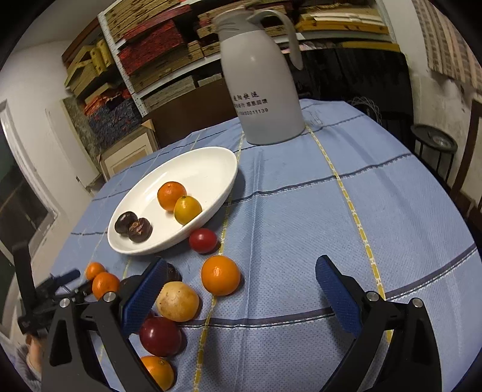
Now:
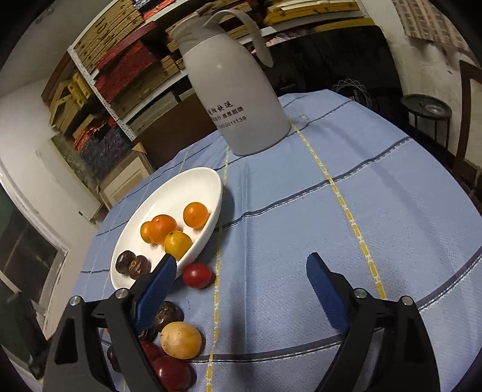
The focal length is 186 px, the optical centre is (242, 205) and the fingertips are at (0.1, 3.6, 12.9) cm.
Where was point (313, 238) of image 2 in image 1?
[317, 220]
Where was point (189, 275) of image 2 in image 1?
[195, 237]
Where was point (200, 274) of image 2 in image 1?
[206, 238]
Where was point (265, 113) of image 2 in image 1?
[286, 110]
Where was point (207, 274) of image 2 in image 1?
[213, 239]
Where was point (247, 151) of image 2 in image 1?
[261, 141]
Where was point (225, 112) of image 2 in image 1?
[249, 101]
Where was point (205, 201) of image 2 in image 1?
[219, 176]
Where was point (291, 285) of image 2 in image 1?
[294, 257]
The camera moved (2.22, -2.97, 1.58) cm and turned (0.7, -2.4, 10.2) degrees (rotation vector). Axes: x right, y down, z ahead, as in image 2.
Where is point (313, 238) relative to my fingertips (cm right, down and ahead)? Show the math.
In image 1: (317, 220)
Lens distortion: too large to triangulate
Estimated depth ≈ 17.1 cm
Right of the camera ≈ 7.0 cm
Down from the camera ≈ 3.2 cm
From the fingertips = (right, down, depth) - fingertips = (7.0, 3.2, 17.1) - (0.1, 3.6, 12.9) = (6.9, -0.4, 4.2) cm
Between the fingers? no
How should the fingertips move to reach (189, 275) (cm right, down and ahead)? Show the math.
In image 1: (195, 237)
Lens distortion: too large to triangulate
Estimated depth ≈ 18.5 cm
Right of the camera ≈ -5.8 cm
Down from the camera ≈ 7.5 cm
From the fingertips = (right, down, depth) - fingertips = (-5.8, 7.5, 18.5) - (0.1, 3.6, 12.9) = (-5.9, 3.9, 5.6) cm
Between the fingers? no
